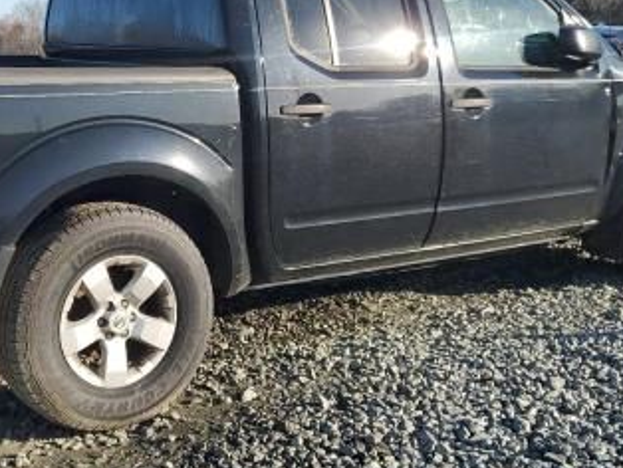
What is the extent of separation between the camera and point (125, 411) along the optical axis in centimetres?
378

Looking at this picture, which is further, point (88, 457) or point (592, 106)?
point (592, 106)

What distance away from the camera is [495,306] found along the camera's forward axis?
5457 mm

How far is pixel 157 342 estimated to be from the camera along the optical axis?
3841 mm

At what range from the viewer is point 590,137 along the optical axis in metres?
5.37

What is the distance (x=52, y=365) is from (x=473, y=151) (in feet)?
7.55

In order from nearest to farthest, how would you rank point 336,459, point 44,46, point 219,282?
1. point 336,459
2. point 219,282
3. point 44,46

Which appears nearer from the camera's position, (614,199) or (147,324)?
(147,324)

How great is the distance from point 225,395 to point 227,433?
40 centimetres

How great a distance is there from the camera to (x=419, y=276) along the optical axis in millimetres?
6069

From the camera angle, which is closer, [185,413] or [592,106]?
[185,413]

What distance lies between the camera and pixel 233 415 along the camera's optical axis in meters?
3.96

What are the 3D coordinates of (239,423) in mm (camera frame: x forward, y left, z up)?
(3871, 287, -744)

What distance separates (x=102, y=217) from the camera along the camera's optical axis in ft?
12.0

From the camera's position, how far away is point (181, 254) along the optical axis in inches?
151

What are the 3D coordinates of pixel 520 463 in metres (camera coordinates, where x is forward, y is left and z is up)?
(3.51, -0.71, -0.79)

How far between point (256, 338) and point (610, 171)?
2.17 metres

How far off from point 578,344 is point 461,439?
4.30ft

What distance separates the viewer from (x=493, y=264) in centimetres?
642

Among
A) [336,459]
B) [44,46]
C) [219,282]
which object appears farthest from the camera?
[44,46]

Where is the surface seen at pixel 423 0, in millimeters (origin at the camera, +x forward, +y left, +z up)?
(4731, -530, 1114)

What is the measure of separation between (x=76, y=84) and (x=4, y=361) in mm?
1060

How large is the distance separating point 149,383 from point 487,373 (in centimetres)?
148
